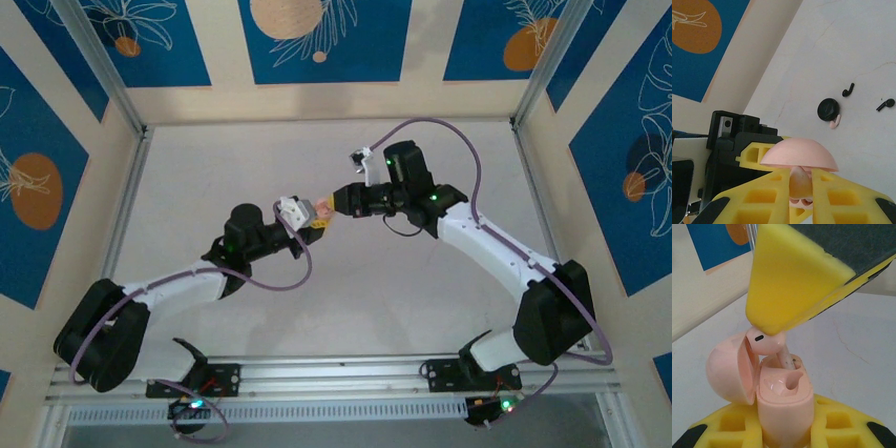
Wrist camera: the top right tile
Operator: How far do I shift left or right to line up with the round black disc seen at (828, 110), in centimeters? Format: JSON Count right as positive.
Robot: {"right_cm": 5.5}
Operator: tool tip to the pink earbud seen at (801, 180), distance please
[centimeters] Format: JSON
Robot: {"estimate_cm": 0.5}
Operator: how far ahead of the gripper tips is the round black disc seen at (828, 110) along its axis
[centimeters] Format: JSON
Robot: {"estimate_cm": 26.2}
